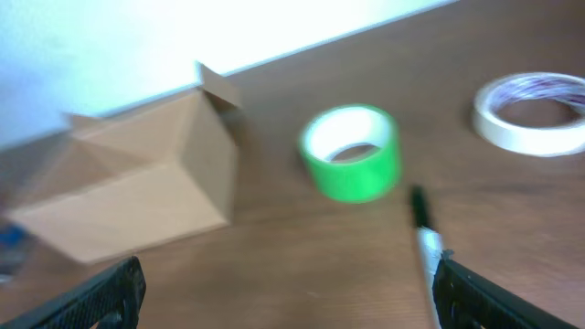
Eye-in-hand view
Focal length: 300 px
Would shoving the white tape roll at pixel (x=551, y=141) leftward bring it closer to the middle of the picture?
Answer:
yes
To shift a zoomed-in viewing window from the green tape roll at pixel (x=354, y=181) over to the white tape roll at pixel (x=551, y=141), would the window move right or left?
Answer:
right
